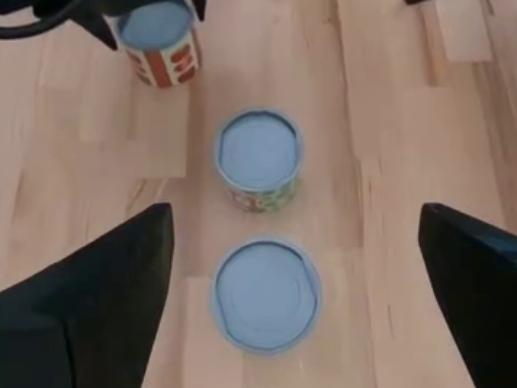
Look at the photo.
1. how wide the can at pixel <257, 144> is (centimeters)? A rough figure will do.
6
